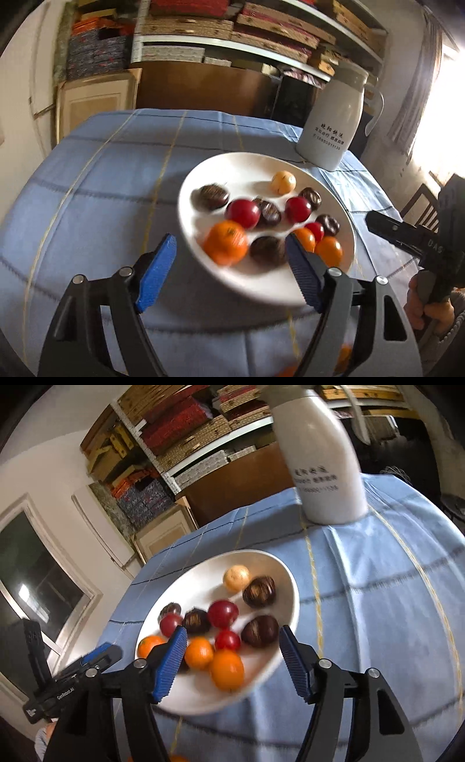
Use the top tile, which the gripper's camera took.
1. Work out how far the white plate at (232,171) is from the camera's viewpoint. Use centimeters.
29.6
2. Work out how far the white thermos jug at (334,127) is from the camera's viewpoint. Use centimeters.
35.9
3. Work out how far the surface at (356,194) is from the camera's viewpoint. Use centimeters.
38.1
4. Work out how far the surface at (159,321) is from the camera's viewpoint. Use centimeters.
12.7
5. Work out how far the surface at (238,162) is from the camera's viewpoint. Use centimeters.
30.5
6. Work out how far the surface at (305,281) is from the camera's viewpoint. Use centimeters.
7.8
